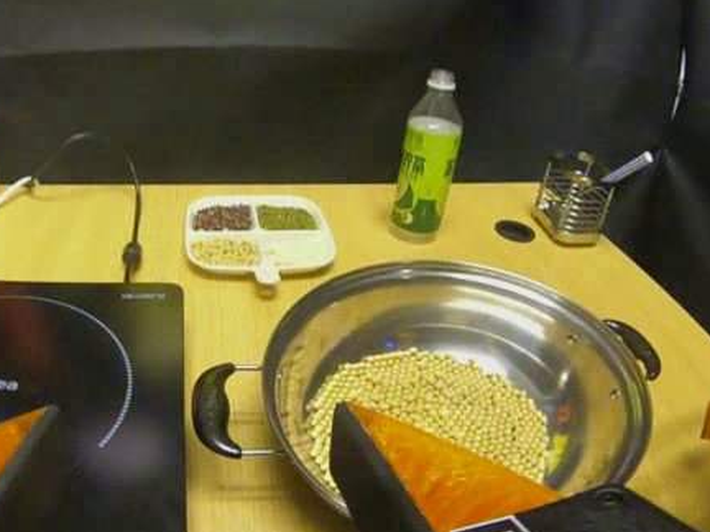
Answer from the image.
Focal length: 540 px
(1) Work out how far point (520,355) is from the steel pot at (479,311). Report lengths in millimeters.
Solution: About 54 mm
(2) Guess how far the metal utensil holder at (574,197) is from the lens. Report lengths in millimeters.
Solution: About 594 mm
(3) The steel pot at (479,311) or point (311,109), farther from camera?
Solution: Point (311,109)
